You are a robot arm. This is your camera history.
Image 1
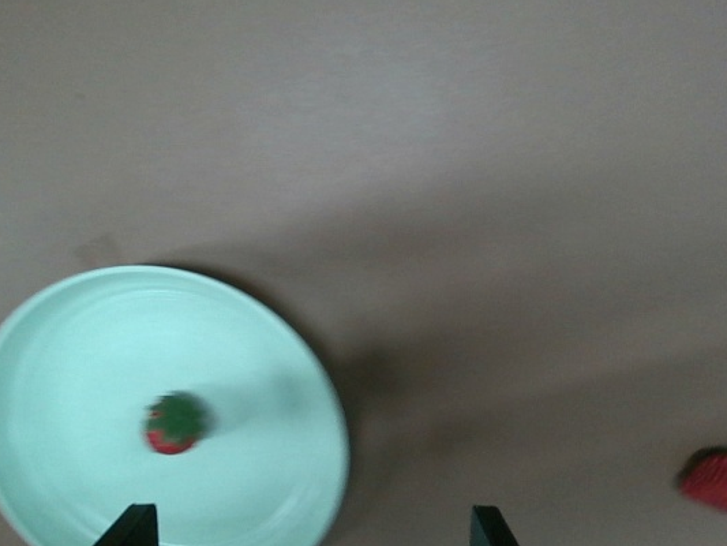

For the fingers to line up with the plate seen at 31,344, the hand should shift 0.16 m left.
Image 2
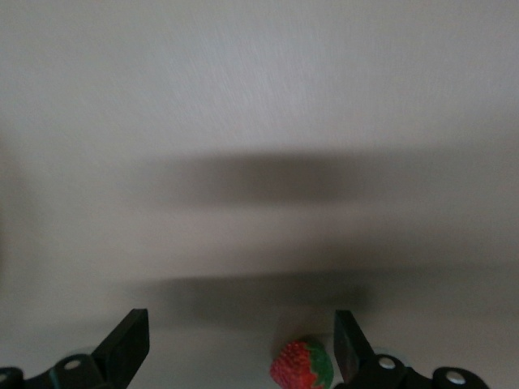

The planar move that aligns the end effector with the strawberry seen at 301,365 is 0.03 m right and 0.03 m down.
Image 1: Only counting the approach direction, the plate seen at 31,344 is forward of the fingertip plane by 0.11 m.
